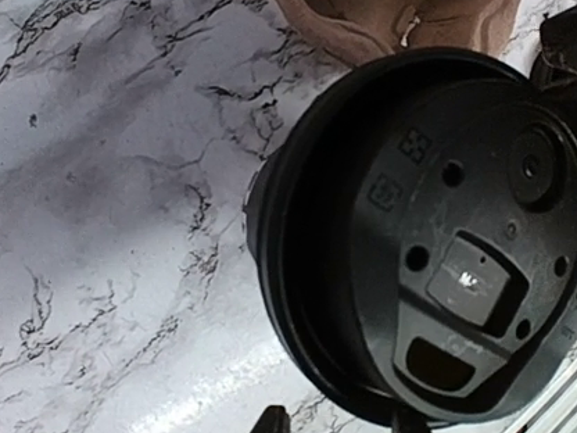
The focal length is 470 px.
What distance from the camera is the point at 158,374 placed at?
19.0cm

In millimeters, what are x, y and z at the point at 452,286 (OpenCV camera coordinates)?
(31, 13, 84)

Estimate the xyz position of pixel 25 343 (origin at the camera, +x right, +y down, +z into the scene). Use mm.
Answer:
(-111, 55, 174)

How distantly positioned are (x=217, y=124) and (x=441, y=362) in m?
0.136

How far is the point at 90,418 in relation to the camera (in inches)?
7.21

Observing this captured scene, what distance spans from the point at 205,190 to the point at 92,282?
6.1 centimetres

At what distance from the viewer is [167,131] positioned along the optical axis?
18.3cm

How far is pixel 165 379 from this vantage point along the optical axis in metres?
0.191

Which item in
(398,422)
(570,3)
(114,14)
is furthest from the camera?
(570,3)

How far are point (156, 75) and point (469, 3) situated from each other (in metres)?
0.140

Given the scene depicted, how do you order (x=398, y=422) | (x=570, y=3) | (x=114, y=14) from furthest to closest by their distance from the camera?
(x=570, y=3) → (x=114, y=14) → (x=398, y=422)

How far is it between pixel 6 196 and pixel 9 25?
7.0 cm

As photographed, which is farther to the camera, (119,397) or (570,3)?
(570,3)

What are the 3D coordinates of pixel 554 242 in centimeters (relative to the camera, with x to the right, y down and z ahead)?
(5.7, 0.6, 9.1)

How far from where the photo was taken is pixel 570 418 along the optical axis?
268 mm

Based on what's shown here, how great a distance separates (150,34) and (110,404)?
15.7cm

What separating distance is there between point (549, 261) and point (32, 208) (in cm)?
17.9

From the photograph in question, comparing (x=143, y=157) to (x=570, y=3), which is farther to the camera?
(x=570, y=3)

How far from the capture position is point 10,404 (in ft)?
0.567

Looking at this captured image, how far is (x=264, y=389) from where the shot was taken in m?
0.203

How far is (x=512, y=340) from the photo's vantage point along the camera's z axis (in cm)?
8.9

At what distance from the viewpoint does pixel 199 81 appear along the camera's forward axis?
0.185 meters

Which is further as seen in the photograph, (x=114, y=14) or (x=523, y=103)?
(x=114, y=14)
